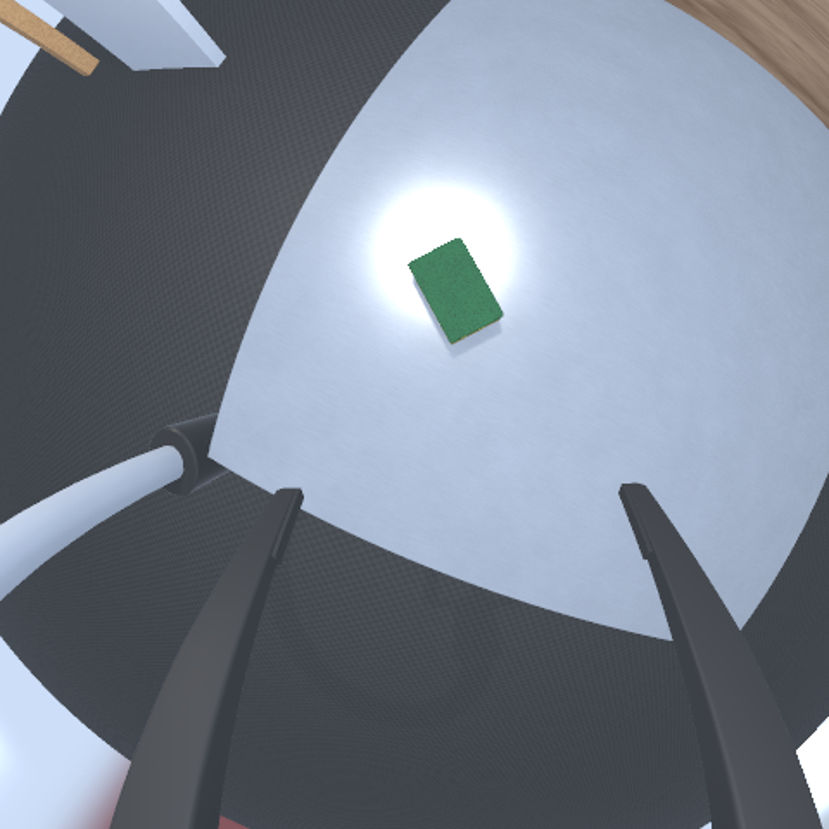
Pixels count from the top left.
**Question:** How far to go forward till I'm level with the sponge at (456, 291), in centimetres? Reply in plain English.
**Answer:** Ignoring sideways offset, the sponge at (456, 291) is ahead of the fingertips along the tool axis by 26.2 centimetres.

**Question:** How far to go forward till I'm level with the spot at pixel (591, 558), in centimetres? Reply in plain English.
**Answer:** Ignoring sideways offset, the spot at pixel (591, 558) is ahead of the fingertips along the tool axis by 16.2 centimetres.

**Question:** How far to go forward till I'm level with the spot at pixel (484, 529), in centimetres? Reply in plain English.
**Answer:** Ignoring sideways offset, the spot at pixel (484, 529) is ahead of the fingertips along the tool axis by 18.3 centimetres.

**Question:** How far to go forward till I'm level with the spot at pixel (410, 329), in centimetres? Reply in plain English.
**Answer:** Ignoring sideways offset, the spot at pixel (410, 329) is ahead of the fingertips along the tool axis by 28.2 centimetres.

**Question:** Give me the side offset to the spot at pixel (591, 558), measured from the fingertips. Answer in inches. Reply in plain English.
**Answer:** The lateral offset of the spot at pixel (591, 558) from the gripper fingertips is 6.3 inches to the right.

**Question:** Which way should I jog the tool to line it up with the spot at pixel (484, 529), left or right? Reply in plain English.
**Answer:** In the photo, the spot at pixel (484, 529) is found to the right of the gripper.

